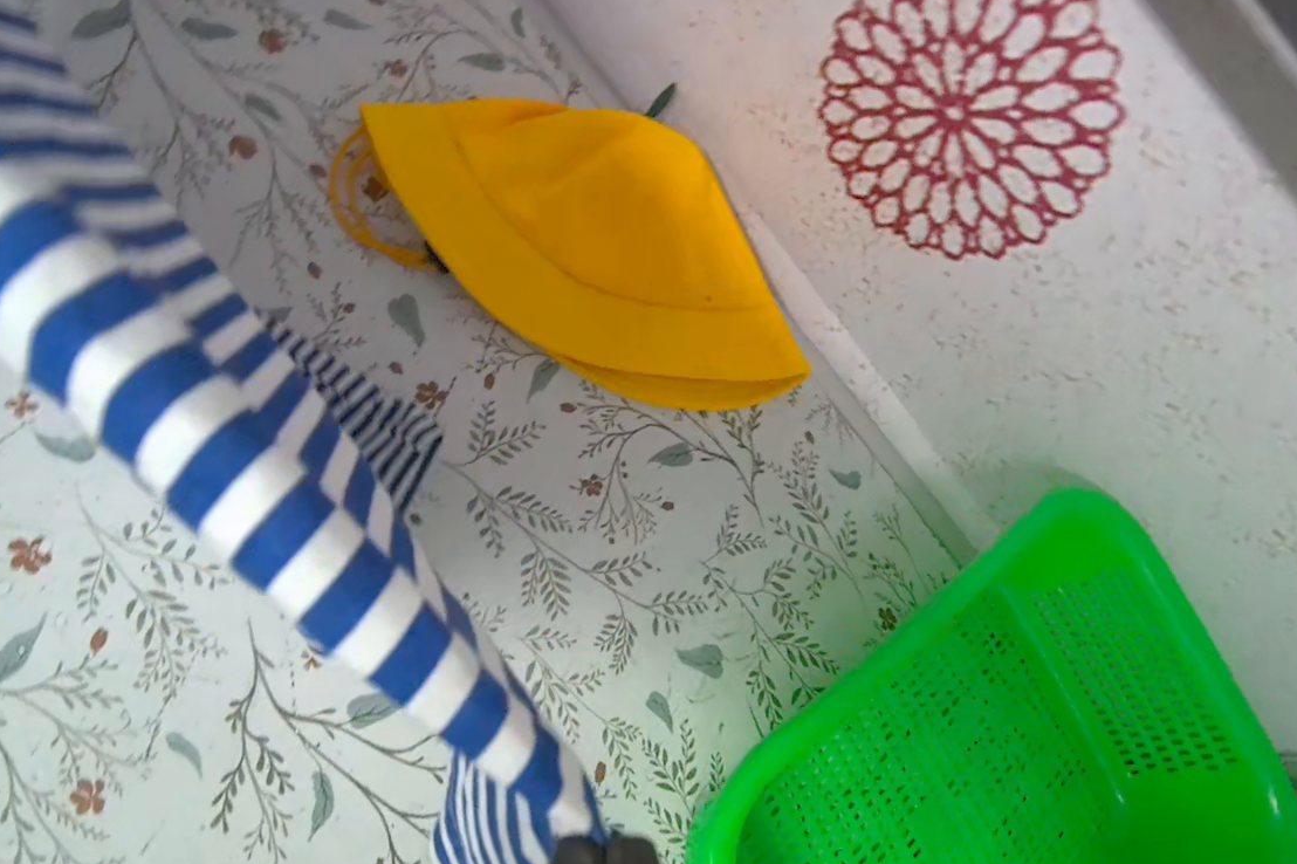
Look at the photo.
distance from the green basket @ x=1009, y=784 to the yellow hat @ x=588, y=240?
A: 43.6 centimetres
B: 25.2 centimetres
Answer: A: 43.6 centimetres
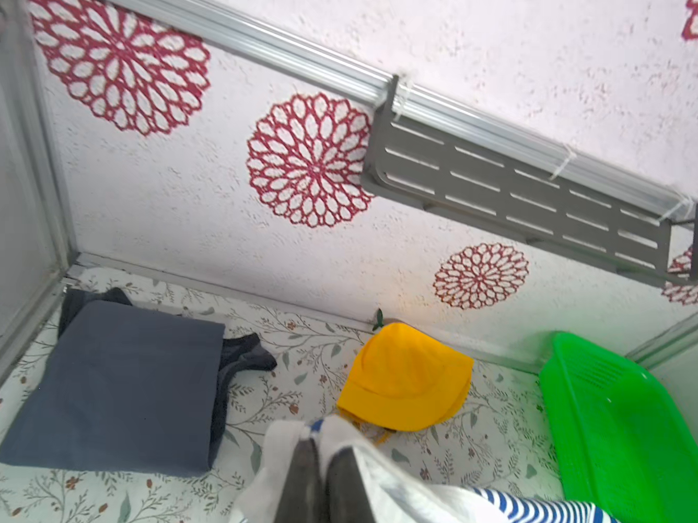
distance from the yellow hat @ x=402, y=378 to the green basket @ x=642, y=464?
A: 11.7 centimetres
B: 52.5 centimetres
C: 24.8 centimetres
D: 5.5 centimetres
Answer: B: 52.5 centimetres
